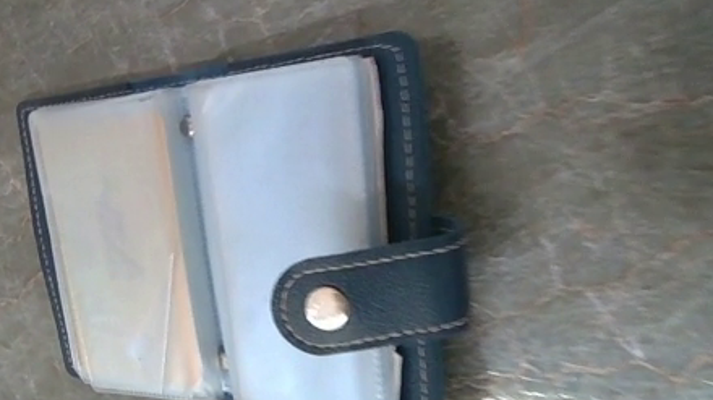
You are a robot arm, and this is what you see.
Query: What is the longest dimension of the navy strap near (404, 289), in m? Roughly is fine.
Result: It's 0.04 meters long.
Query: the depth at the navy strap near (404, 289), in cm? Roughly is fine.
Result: About 13 centimeters.
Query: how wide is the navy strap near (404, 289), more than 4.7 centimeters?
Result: No.
